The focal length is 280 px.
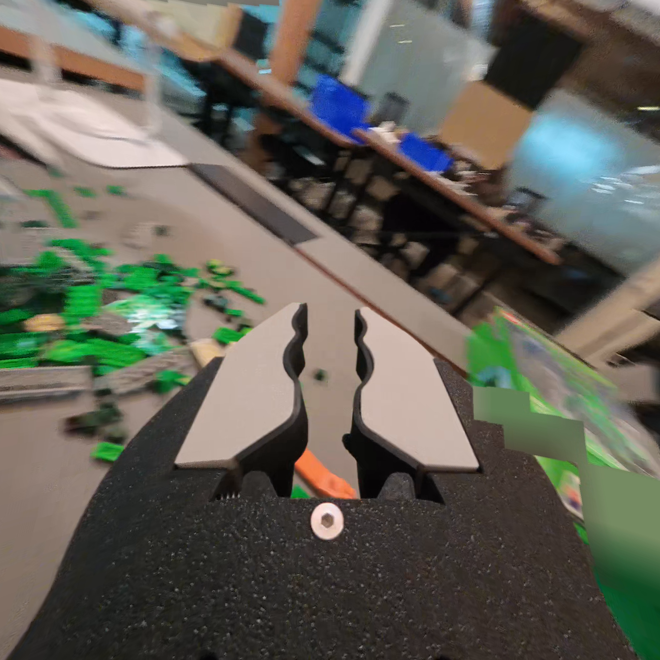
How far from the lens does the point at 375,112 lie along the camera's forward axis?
324.6 cm

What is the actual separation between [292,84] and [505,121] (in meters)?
2.04

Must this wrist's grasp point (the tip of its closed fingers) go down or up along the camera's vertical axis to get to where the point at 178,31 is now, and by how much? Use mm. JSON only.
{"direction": "up", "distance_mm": 355}

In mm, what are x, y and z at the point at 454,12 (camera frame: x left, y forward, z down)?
(-1229, 2738, -3142)

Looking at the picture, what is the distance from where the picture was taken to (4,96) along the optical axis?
0.37m

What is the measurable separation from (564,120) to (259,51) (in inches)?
115.83

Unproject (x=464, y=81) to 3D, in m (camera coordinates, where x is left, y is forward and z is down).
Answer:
(-1.377, 2.841, -2.548)

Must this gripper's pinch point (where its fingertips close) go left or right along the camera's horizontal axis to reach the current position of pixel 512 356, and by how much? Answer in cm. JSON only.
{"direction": "right", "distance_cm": 22.6}

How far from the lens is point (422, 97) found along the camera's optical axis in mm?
3033

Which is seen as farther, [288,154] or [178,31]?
[288,154]

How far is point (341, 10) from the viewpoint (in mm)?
3095

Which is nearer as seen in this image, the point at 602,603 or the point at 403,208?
the point at 602,603

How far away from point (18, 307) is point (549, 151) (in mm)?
3978

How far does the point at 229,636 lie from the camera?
0.04 metres

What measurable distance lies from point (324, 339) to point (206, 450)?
26.1 cm

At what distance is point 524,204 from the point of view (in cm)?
212.7

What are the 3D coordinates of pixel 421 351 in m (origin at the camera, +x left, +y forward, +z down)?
(-0.032, 0.097, 0.008)

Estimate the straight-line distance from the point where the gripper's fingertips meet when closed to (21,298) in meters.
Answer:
0.22

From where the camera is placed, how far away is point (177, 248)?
31.7 centimetres

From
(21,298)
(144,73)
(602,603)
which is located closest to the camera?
(602,603)

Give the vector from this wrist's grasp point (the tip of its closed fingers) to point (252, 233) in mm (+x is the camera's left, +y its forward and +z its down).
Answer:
(118, 276, -136)

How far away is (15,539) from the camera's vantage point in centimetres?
12.5

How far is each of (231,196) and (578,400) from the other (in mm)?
583

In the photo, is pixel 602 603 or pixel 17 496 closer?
pixel 602 603

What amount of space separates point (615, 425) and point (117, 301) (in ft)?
1.79

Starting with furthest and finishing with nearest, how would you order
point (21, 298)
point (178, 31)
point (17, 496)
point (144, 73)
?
point (144, 73), point (178, 31), point (21, 298), point (17, 496)

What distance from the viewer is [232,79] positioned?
5.612 feet
